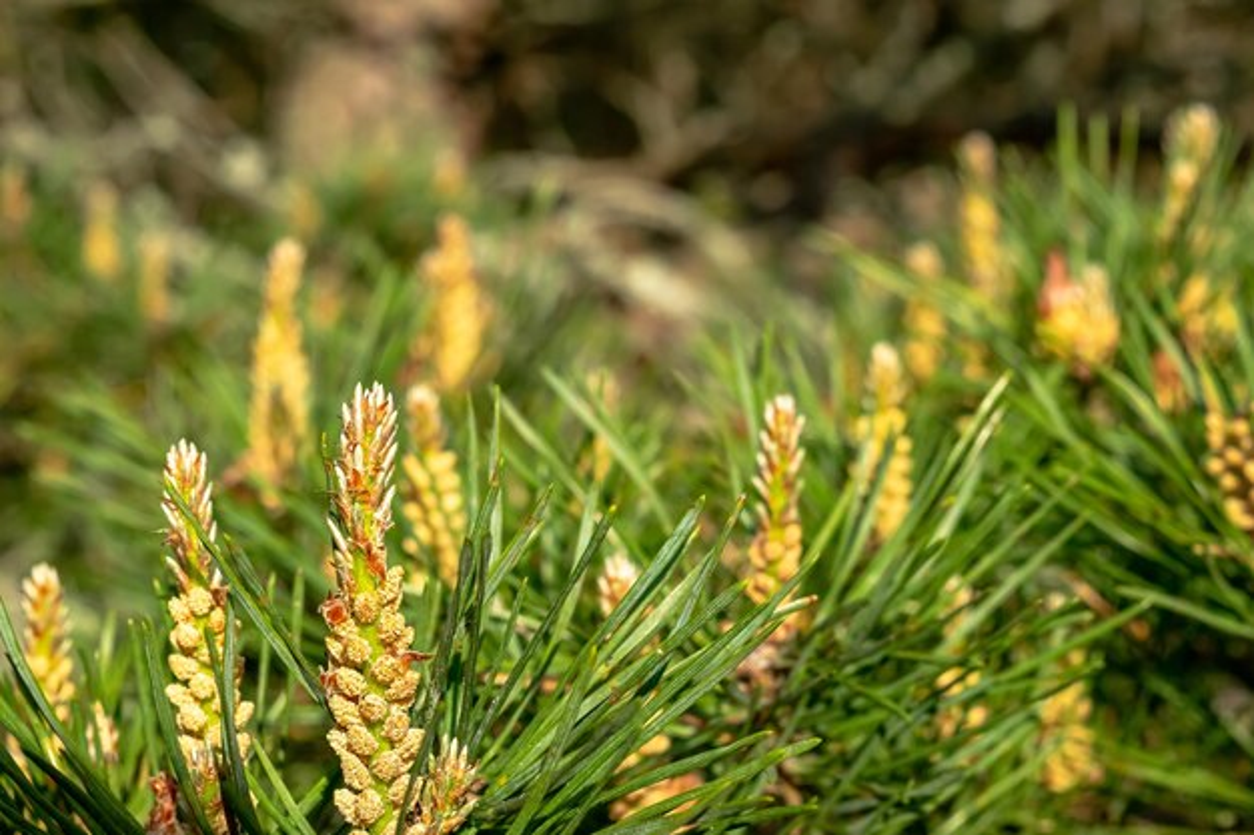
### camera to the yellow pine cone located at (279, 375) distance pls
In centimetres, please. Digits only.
52.0

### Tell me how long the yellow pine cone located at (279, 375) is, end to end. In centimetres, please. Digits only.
6.3

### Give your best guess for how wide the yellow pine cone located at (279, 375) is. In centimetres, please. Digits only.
1.3

